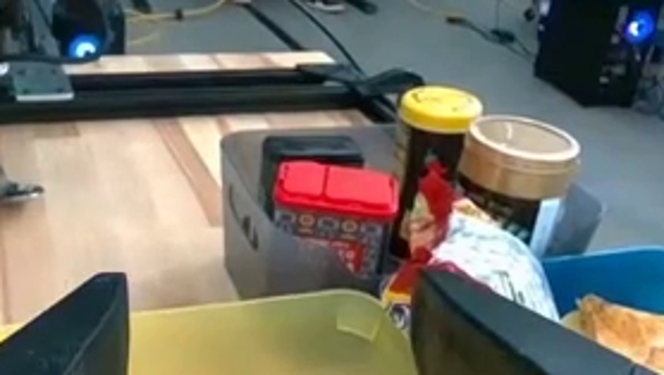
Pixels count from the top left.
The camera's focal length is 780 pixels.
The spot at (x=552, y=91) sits 3.6m from the camera.
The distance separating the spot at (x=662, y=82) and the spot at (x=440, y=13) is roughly 1.4m.
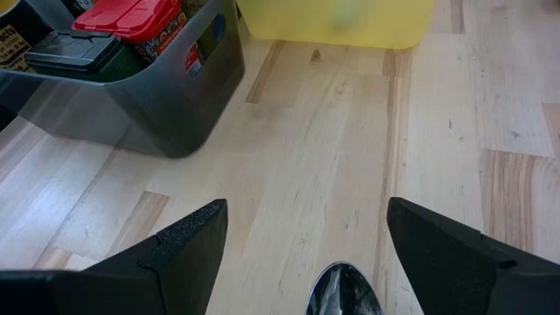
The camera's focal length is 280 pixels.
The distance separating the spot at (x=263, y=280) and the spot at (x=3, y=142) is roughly 0.3m.
